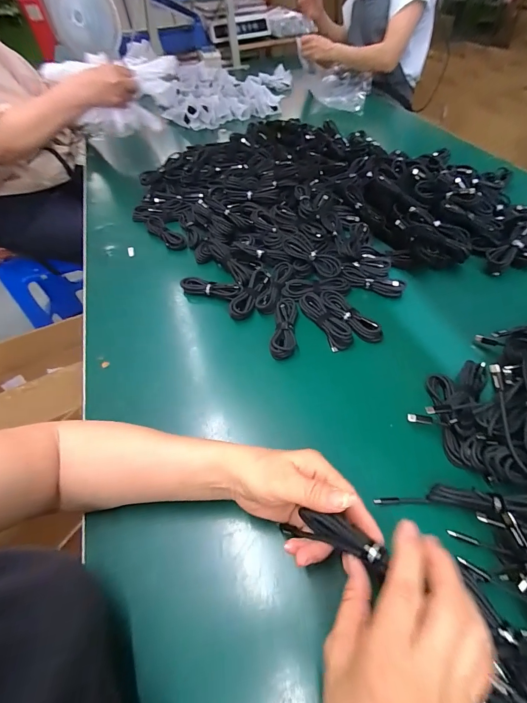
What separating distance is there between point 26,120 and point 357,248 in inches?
27.85

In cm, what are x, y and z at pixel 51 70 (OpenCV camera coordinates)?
(-43.4, -58.3, 66.8)

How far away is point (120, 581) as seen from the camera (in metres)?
0.355

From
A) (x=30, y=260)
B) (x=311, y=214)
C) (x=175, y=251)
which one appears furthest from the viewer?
(x=30, y=260)

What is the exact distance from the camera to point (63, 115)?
67.2 centimetres

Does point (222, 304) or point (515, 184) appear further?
point (515, 184)

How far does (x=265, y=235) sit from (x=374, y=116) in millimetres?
895

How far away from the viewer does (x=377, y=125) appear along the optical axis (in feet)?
3.548

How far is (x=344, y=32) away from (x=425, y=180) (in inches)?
48.89

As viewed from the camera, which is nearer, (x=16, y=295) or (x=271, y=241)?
(x=271, y=241)

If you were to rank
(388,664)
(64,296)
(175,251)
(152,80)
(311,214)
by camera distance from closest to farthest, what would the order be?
(388,664) → (311,214) → (175,251) → (152,80) → (64,296)

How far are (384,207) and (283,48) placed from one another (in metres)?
1.585

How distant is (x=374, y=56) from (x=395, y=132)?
31.9 cm

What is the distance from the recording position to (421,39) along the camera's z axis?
3.391 feet

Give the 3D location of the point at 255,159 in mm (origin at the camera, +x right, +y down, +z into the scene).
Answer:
(-17, -458, 747)

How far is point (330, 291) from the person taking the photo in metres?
0.523

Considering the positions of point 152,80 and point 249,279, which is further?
point 152,80

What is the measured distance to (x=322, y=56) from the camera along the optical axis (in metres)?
1.148

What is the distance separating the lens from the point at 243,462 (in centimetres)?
29.8

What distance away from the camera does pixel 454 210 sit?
55.1 centimetres

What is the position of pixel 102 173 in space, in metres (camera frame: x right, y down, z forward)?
(-0.468, -0.530, 0.968)

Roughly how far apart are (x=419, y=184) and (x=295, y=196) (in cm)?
23.5

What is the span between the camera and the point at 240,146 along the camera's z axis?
2.631 ft
